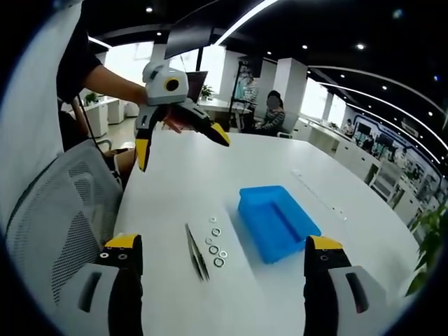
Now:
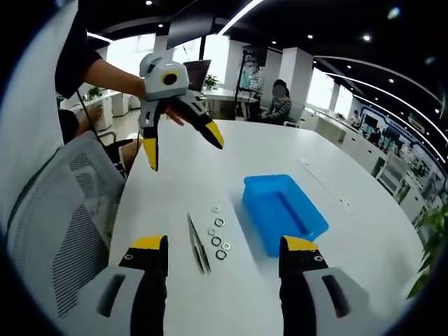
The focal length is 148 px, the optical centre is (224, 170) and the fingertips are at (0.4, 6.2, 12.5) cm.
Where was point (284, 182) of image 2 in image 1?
[278, 193]
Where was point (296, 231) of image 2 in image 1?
[290, 239]
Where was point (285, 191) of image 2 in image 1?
[278, 201]
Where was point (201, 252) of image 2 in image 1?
[200, 260]
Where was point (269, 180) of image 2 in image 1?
[264, 192]
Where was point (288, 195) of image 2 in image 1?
[282, 205]
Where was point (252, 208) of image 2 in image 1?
[247, 218]
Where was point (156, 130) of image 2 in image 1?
[150, 135]
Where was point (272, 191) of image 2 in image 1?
[266, 201]
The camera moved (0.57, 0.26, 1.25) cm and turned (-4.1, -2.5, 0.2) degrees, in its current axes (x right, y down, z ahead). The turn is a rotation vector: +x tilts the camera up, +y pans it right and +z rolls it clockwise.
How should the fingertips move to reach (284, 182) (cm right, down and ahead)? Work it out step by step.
Match in image 1: (278, 193)
Lens distortion: small
With the camera's turn undone = (278, 193) rotated by (4.1, 2.5, -0.2) degrees = (285, 182)
Disparity in x = 285 − 284 = 1 px, too small to triangulate
Depth ≈ 33.7 cm
Right of the camera ≈ 14.5 cm
Down from the camera ≈ 2.8 cm
Offset = (right, down, depth) − fingertips = (14.5, 2.8, 33.7) − (0.4, 6.2, 12.5) = (14.1, -3.4, 21.2) cm
Would closing now pinch that exact spot? no
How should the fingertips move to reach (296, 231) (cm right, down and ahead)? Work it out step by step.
Match in image 1: (290, 239)
Lens distortion: too large to triangulate
Depth ≈ 25.9 cm
Right of the camera ≈ 14.7 cm
Down from the camera ≈ 12.3 cm
Offset = (right, down, depth) − fingertips = (14.7, 12.3, 25.9) − (0.4, 6.2, 12.5) = (14.3, 6.1, 13.4) cm
Would closing now pinch that exact spot? no
